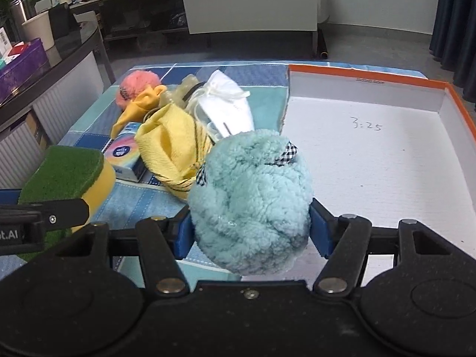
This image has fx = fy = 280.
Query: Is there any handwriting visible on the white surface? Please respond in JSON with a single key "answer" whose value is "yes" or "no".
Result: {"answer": "yes"}
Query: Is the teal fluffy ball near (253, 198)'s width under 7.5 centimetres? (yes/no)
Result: yes
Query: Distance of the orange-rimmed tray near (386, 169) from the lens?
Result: I'd estimate 26.1 centimetres.
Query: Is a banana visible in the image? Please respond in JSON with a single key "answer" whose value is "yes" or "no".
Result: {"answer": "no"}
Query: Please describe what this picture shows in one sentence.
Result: A black gripper holds a fluffy, pale teal object above a table with a blue patterned covering, on which lie several cloths, a green and yellow sponge-like item and a white tray or board with an orange rim.
